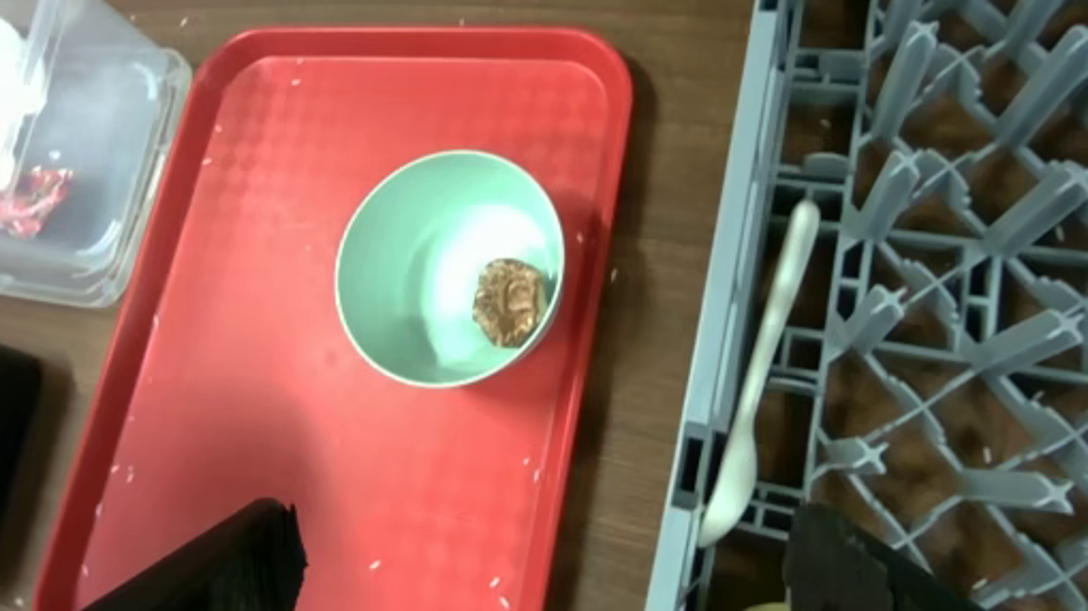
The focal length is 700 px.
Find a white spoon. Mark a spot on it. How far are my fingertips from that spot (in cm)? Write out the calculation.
Where the fingertips would meet: pixel (537, 534), depth ≈ 9.5 cm
White spoon: pixel (732, 494), depth ≈ 27.4 cm
Ahead = object depth - fingertip depth = 27.4 - 9.5 = 17.9 cm
Right of the fingertips ≈ 7.7 cm
Down from the fingertips ≈ 5.0 cm
Straight-line distance = √(ahead² + right² + down²) = √(17.9² + 7.7² + 5.0²) = 20.1 cm
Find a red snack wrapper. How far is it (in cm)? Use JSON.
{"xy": [24, 206], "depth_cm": 39.4}
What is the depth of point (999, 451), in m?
0.293
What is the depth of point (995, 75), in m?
0.327
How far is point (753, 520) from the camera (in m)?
0.304
